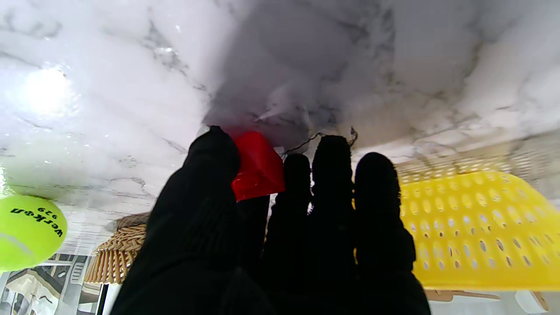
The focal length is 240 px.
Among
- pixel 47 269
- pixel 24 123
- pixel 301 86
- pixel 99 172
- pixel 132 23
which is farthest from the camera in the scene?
pixel 47 269

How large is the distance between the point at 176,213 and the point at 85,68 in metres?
0.064

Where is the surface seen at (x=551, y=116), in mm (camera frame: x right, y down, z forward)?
(122, -23, 103)

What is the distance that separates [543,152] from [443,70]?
109 mm

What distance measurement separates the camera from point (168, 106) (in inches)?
3.94

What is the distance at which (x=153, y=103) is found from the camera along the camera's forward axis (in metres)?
0.099

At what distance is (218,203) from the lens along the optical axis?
7.0cm

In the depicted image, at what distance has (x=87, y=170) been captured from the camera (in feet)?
0.533

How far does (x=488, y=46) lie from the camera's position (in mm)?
73

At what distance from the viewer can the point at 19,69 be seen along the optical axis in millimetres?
83

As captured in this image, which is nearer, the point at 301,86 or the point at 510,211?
the point at 301,86

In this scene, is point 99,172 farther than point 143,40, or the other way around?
point 99,172

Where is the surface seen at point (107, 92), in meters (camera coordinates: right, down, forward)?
(-0.066, -0.029, 0.093)

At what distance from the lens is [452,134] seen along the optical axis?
11.8 centimetres

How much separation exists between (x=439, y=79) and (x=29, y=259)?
30.9 centimetres

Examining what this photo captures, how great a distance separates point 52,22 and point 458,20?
11.5 cm

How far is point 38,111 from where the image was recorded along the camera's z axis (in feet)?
0.342

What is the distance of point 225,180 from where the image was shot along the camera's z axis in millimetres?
78

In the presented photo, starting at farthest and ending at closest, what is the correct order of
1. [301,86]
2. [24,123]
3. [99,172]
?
[99,172], [24,123], [301,86]

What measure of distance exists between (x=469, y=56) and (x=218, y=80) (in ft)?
0.275

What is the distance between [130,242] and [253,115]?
0.821 feet

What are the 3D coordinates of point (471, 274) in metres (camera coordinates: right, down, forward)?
(0.091, 0.050, 0.109)

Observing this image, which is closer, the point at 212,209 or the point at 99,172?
the point at 212,209
